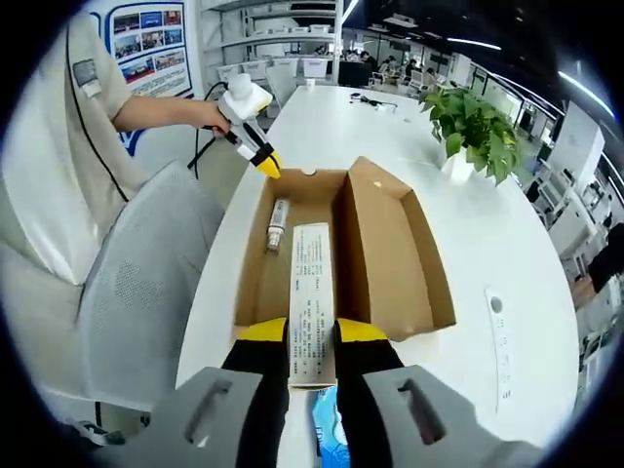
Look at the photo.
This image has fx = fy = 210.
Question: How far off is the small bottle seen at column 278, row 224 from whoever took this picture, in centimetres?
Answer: 37 cm, roughly.

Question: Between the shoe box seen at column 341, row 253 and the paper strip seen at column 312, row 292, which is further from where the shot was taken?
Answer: It's the shoe box.

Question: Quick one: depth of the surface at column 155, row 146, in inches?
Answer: Estimated at 51 in.

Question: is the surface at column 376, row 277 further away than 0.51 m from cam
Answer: no

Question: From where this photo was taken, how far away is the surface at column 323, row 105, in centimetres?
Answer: Close to 93 cm.

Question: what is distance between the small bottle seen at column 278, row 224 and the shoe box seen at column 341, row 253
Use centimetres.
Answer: Around 13 cm, point to point.

